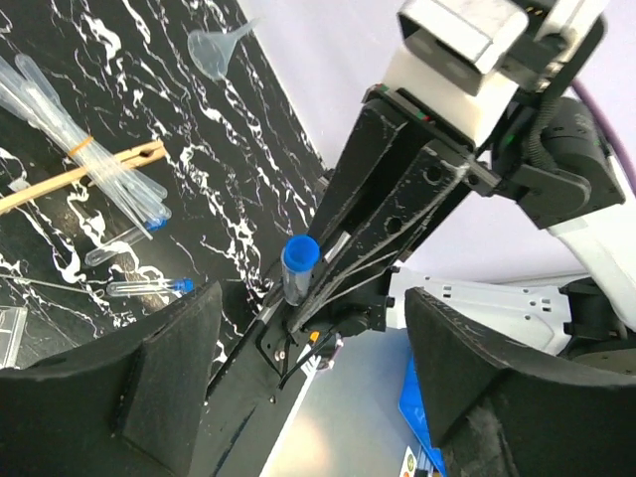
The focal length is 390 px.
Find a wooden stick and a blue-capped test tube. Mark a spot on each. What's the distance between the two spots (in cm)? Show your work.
Wooden stick: pixel (153, 151), depth: about 40.1 cm
Blue-capped test tube: pixel (144, 287), depth: about 37.6 cm
Difference across the image: about 13.9 cm
Depth difference = 40.1 - 37.6 = 2.5 cm
Total distance = sqrt(difference across the image^2 + depth difference^2) = sqrt(13.9^2 + 2.5^2) = 14.1 cm
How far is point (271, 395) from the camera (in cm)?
48.2
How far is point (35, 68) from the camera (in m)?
0.299
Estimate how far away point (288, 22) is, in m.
0.633
